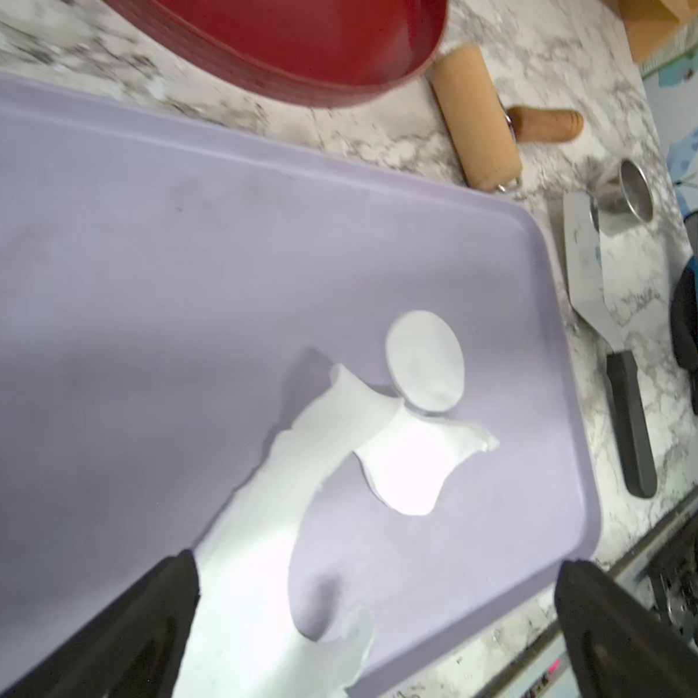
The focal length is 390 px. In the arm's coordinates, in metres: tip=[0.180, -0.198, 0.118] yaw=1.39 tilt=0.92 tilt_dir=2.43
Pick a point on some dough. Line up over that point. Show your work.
Dough: pixel (246, 574)
Going straight down, the gripper lands at: (250, 531)
Offset right in the image: about -0.001 m
Offset up in the image: about -0.017 m
Image right, in the arm's axes = (cos(yaw), sin(yaw)) = (cos(1.39), sin(1.39)) = (0.180, 0.984)
Image up, in the arm's axes = (-sin(yaw), cos(yaw)) = (-0.984, 0.180)
Move = offset right * image right + offset up * image up = -0.001 * (0.180, 0.984) + (-0.017) * (-0.984, 0.180) = (0.017, -0.004) m
New position = tip + move = (0.180, -0.198) + (0.017, -0.004) = (0.197, -0.202) m
Distance to move = sqrt(0.017^2 + (-0.004)^2) = 0.017 m
Already lined up (within 0.02 m)? 0.017 < 0.02, so yes
